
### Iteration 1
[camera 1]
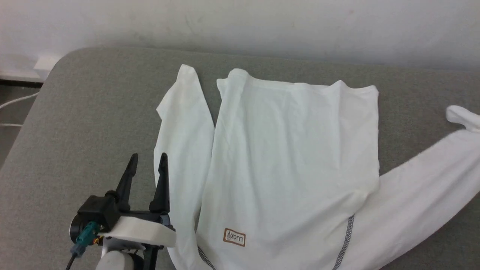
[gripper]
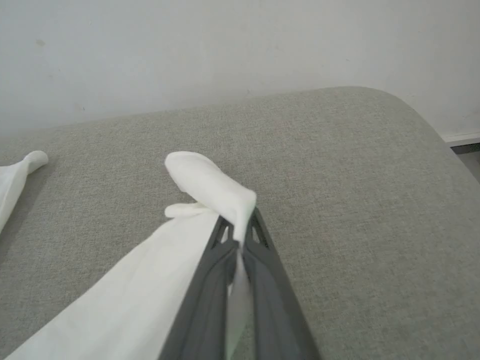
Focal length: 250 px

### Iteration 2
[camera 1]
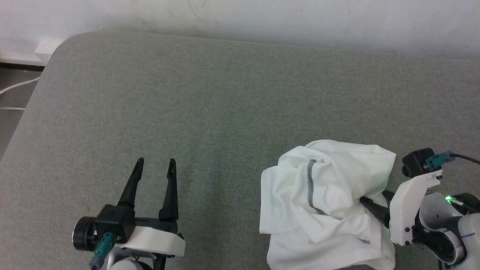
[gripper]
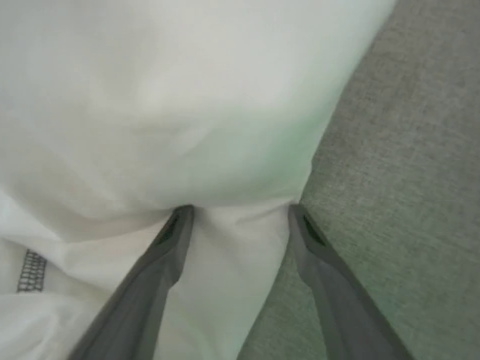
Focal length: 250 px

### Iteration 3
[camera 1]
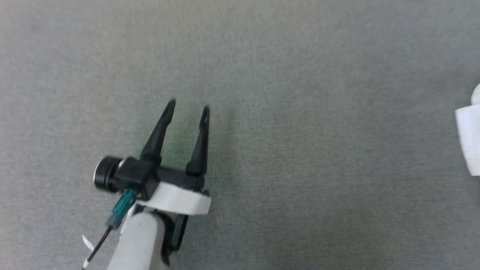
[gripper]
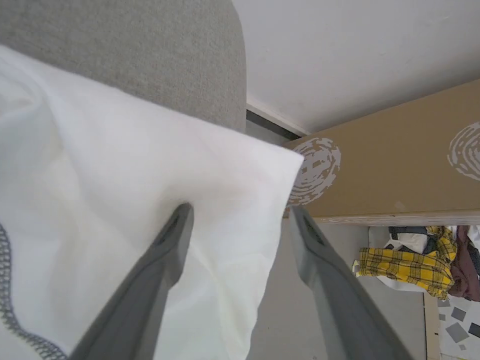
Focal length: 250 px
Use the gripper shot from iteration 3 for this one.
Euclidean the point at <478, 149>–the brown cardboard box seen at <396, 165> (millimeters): 134
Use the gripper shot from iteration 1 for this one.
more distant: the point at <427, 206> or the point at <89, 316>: point at <427, 206>
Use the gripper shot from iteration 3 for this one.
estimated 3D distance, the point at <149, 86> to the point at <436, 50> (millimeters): 549
